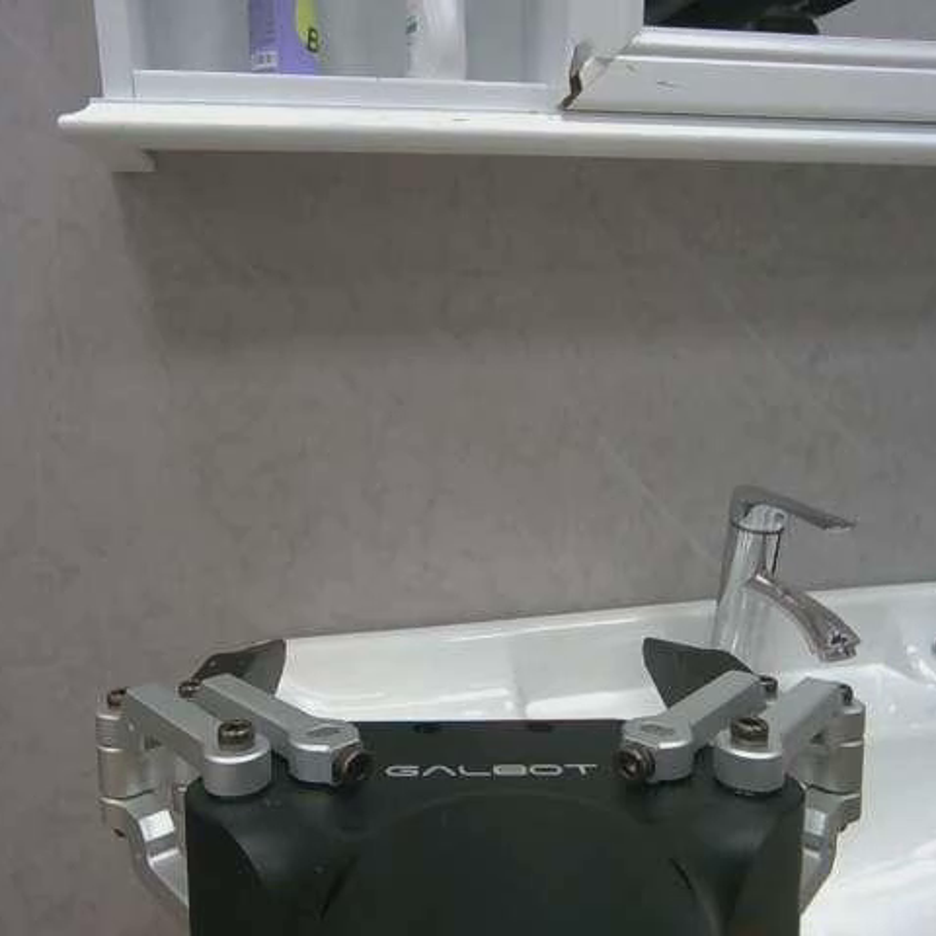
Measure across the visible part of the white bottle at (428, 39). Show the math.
Actual size ≈ 3.8 cm
Edge pixels: (406, 39), (465, 39)
Apparent size = 465 - 406 = 59 px
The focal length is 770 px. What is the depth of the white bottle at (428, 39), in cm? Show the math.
Depth = focal length × actual size / apparent size = 770 × 3.8 / 59 = 49.6 cm
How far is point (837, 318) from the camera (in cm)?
66.2
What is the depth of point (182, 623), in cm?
62.1
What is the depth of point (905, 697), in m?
0.671
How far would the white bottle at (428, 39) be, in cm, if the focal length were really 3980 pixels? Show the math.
Depth = focal length × actual size / apparent size = 3980 × 3.8 / 59 = 256.3 cm
